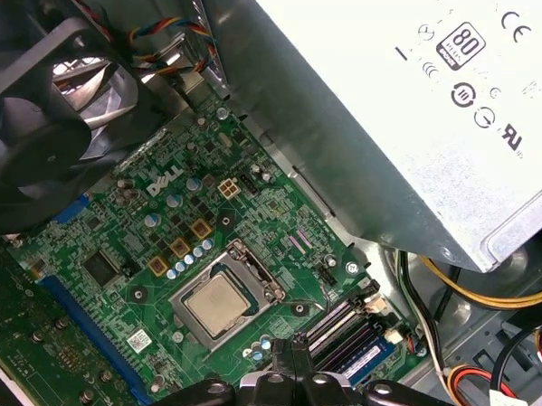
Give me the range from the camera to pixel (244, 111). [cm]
24.7cm
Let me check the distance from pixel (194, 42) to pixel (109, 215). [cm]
12.2cm
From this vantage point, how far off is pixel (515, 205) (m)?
0.095m
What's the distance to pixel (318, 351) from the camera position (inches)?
9.1in
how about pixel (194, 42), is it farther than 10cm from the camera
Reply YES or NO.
YES
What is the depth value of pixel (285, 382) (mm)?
103mm
